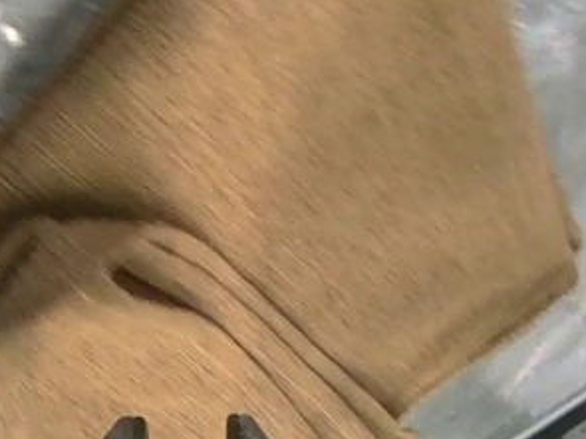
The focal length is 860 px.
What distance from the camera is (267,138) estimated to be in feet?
0.62

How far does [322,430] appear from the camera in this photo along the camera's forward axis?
0.912 feet

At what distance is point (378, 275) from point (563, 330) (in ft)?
0.73

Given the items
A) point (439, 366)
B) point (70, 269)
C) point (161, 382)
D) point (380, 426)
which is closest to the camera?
point (70, 269)

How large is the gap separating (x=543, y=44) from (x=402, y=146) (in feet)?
0.23

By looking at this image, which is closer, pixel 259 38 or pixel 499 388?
pixel 259 38

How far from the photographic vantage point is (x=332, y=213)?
22.5cm

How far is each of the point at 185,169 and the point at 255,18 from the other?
0.03 meters

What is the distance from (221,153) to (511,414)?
34.9cm

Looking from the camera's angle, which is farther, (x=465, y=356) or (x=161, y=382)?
(x=465, y=356)

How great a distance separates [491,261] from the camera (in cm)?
29.4

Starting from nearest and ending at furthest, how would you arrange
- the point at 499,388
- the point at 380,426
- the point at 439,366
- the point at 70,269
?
1. the point at 70,269
2. the point at 380,426
3. the point at 439,366
4. the point at 499,388

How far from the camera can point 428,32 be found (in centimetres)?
19.2

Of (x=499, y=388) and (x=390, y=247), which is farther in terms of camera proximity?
(x=499, y=388)

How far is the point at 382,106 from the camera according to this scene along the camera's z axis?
0.674 ft

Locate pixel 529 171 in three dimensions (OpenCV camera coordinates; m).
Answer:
(0.067, -0.013, 0.259)

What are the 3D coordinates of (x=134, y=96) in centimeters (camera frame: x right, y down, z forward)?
(-2.8, -2.1, 15.1)

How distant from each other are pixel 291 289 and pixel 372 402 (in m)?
0.08

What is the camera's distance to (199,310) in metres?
0.20

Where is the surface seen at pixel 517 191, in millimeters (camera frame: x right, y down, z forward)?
(65, -7, 263)

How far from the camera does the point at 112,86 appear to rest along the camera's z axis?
14.8 cm

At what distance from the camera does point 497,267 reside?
300 millimetres

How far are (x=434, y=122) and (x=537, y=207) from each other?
0.244 ft
